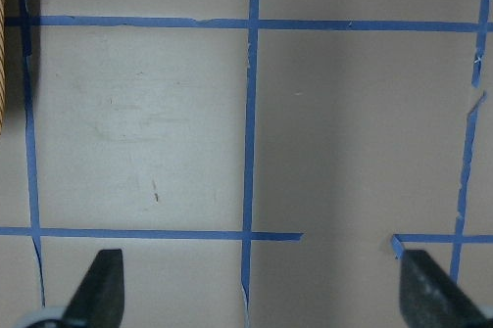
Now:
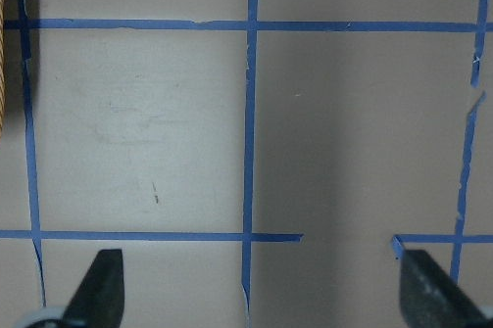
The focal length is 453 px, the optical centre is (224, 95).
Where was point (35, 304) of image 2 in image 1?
[35, 303]
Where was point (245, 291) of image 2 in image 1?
[244, 290]
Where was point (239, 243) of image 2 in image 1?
[239, 242]
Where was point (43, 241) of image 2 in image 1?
[42, 238]
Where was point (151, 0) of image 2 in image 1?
out of view
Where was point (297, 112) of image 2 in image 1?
[298, 110]
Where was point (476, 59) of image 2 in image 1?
[477, 59]
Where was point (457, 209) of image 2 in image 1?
[457, 208]
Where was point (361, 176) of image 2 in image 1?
[361, 176]
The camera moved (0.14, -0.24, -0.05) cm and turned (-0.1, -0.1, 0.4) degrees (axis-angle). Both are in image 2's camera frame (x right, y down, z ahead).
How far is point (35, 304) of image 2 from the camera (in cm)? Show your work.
Same point in image 1: (35, 303)
Lens distortion: small
Corrected for the turn = (35, 303) rotated by (0.1, 0.1, -0.4) degrees = (38, 303)
Parallax in x = 38 - 35 = 3 px, too small to triangulate
Depth ~ 53.8 cm
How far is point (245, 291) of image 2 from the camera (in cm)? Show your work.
Same point in image 1: (244, 290)
Lens distortion: small
Corrected for the turn = (244, 290) rotated by (0.1, 0.1, -0.4) degrees = (246, 289)
Parallax in y = 289 - 291 = -2 px, too small to triangulate
Depth ~ 53.2 cm
